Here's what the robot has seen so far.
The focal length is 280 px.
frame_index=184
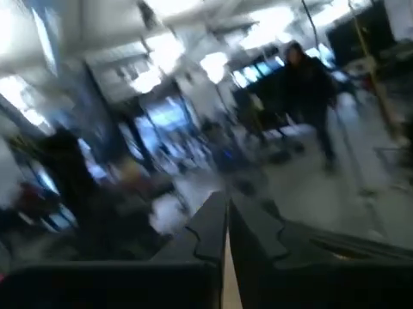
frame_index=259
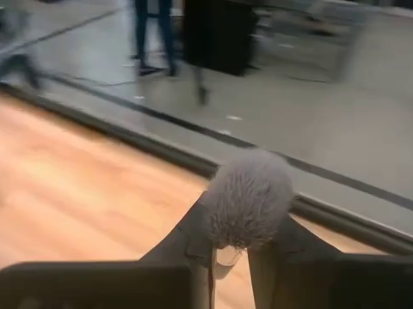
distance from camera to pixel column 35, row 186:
36 cm
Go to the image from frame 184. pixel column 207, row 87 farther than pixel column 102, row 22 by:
85 cm
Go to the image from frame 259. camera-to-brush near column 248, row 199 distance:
7 cm
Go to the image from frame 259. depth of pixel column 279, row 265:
6 cm
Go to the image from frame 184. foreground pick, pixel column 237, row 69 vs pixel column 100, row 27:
Pixel column 100, row 27
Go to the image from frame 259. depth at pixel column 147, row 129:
181 cm
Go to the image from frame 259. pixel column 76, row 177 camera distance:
37 cm
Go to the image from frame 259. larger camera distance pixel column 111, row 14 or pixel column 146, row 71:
Pixel column 111, row 14
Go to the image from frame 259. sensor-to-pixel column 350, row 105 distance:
214 cm
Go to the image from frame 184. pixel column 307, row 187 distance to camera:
308 cm
